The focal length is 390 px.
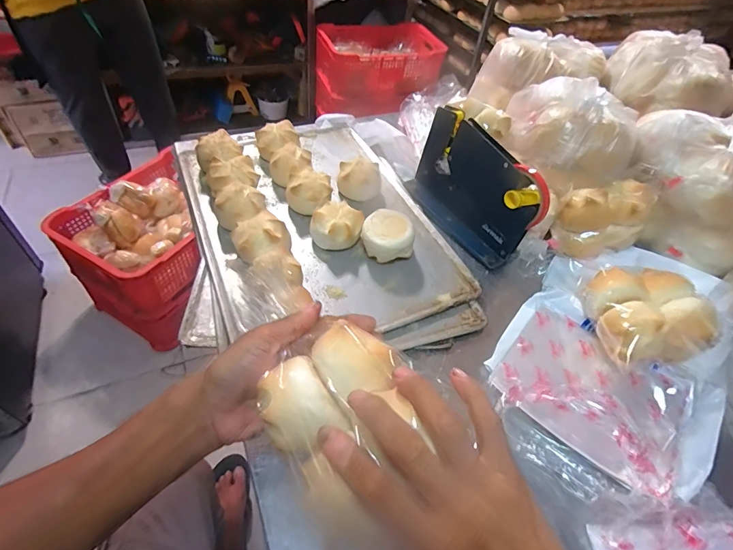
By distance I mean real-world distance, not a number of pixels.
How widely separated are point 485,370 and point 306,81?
179.7 cm

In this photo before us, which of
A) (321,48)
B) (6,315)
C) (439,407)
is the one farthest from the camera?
(321,48)

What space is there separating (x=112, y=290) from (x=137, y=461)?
1.006 meters

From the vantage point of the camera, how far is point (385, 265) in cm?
56.2

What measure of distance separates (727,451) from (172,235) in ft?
3.978

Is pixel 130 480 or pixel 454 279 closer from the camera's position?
pixel 130 480

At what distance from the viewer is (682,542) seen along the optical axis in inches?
14.70

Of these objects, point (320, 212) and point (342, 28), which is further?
point (342, 28)

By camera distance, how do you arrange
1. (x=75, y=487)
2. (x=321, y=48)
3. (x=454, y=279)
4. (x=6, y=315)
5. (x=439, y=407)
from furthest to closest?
(x=321, y=48), (x=6, y=315), (x=454, y=279), (x=75, y=487), (x=439, y=407)

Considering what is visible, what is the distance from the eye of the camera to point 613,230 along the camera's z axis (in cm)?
57.4

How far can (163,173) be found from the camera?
1244mm

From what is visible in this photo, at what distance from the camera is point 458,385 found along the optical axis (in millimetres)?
268

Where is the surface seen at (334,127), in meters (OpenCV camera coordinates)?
(-0.065, -0.303, 0.786)

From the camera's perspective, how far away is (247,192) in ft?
1.796

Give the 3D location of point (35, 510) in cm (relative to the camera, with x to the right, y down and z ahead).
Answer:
(-23.4, 16.5, 28.6)

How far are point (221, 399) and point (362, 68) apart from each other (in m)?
1.556

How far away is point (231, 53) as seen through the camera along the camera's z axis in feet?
5.505

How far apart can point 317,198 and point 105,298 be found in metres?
0.931

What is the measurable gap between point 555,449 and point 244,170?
21.15 inches

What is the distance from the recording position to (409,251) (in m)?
0.552

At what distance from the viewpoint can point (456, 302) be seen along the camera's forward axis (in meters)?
0.531

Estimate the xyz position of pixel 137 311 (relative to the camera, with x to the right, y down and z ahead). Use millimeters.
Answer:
(-631, 98, 1080)

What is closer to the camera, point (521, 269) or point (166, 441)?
point (166, 441)
